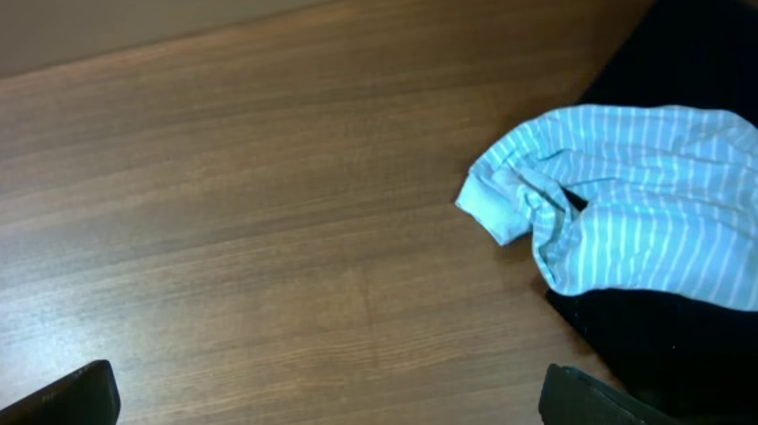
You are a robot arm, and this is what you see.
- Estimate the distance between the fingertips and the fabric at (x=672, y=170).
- 0.359 metres
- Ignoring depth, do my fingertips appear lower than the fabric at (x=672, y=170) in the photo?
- yes
